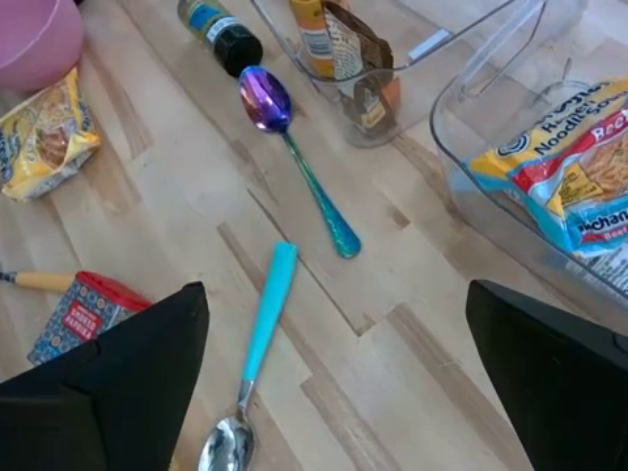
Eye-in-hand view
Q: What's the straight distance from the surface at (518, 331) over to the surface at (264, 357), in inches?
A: 10.5 inches
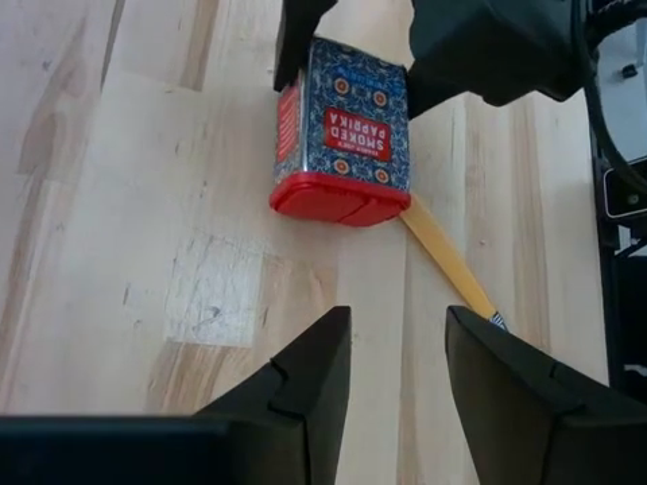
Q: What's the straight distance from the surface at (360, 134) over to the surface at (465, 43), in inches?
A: 3.2 inches
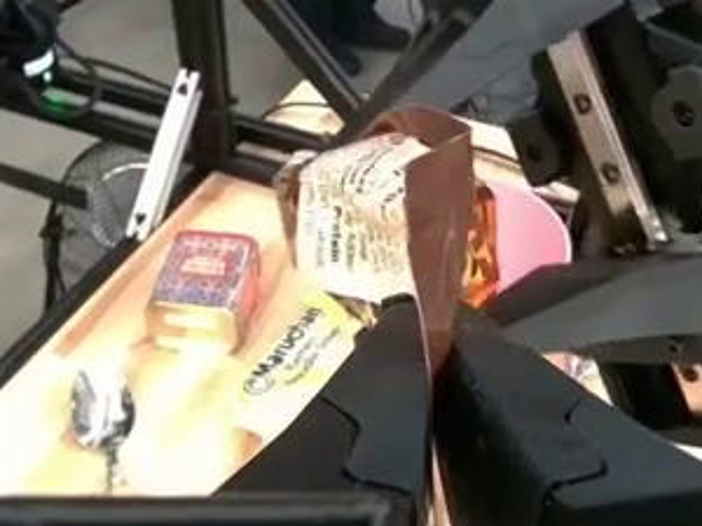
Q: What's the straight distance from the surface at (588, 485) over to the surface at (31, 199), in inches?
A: 84.3 inches
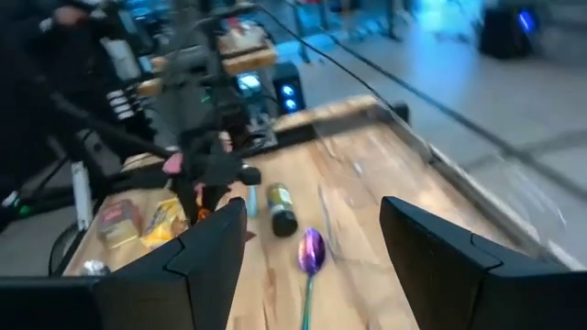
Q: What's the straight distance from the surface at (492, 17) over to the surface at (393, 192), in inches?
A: 134.7 inches
